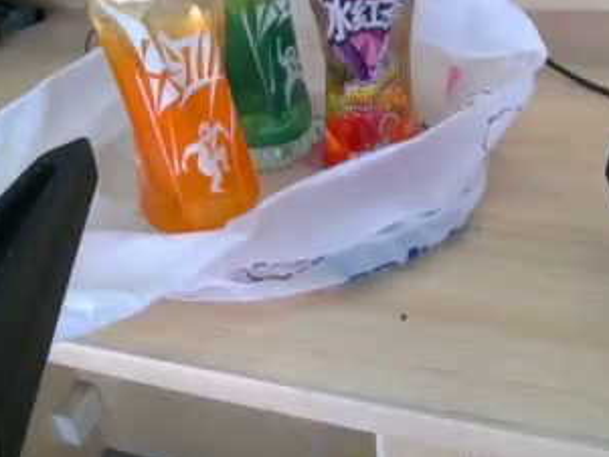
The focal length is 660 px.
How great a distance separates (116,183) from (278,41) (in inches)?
5.67

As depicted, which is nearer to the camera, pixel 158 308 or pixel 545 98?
pixel 158 308

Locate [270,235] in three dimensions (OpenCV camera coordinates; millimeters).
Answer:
(-16, 3, 316)

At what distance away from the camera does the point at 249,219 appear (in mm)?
314

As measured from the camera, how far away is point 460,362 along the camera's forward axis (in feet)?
1.017

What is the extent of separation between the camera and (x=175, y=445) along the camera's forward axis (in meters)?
1.364

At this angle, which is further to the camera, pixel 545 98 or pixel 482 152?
pixel 545 98

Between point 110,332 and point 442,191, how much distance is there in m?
0.188

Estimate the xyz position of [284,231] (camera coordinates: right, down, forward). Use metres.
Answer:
(-0.009, 0.001, 0.319)

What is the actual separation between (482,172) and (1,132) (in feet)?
0.863

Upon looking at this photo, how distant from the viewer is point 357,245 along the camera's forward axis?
333mm

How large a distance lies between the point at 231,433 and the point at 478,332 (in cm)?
100.1

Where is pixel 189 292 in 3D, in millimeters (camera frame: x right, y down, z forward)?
(-52, 29, 306)

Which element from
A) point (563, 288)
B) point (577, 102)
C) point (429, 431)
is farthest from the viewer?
point (577, 102)

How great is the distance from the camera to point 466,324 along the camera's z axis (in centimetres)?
32.8

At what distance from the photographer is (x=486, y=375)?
0.303 metres

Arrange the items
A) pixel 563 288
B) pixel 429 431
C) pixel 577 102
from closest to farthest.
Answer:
1. pixel 429 431
2. pixel 563 288
3. pixel 577 102

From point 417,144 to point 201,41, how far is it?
12.2 cm

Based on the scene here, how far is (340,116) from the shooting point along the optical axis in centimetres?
38.3

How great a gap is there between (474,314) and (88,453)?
1246 millimetres

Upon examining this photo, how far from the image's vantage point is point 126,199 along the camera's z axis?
1.425ft

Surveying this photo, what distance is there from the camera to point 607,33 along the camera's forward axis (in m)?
0.577
